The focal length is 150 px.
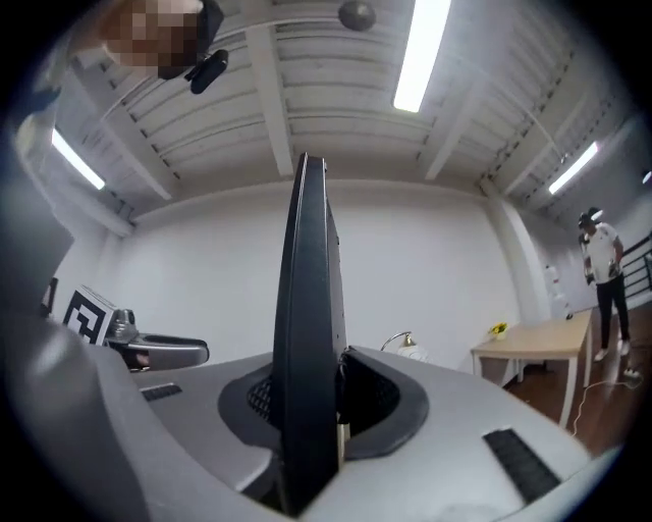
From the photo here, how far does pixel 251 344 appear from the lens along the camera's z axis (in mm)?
997

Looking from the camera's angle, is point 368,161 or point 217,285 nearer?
point 217,285

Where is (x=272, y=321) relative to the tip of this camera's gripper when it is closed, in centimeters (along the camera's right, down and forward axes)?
(-40.6, 39.4, 95.9)

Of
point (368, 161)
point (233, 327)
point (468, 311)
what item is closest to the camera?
point (233, 327)

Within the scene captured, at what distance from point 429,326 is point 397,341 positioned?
32.7 centimetres

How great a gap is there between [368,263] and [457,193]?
1.72 metres

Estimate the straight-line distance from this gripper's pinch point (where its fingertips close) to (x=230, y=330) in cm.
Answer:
127.0

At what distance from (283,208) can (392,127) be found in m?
1.43

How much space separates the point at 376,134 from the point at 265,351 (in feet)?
7.41

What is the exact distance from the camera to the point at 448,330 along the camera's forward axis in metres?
1.11

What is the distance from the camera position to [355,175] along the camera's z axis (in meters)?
1.49

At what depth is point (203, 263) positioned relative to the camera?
46.56 inches

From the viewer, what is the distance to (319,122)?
119.7 cm

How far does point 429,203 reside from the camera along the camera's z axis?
1.58 meters

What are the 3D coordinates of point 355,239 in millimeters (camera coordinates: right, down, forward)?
(238, -199, 1343)

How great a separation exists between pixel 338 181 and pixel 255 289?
128.5 centimetres

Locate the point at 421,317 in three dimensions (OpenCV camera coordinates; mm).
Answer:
(783, 472, 1140)

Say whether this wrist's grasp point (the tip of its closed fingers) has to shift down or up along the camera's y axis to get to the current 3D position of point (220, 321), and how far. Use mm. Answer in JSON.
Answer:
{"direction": "down", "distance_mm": 424}

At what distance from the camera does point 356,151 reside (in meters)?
1.52

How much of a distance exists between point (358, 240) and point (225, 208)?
4.553 feet

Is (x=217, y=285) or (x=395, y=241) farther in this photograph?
(x=395, y=241)

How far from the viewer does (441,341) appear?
3.537ft

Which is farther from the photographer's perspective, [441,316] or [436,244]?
[436,244]

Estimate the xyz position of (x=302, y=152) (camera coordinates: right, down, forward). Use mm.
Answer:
(-288, -1205, 1482)

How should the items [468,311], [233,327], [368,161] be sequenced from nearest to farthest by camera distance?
1. [233,327]
2. [468,311]
3. [368,161]

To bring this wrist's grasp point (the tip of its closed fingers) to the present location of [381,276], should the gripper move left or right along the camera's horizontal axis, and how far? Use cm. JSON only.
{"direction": "right", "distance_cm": 45.1}

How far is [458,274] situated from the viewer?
1.30 metres
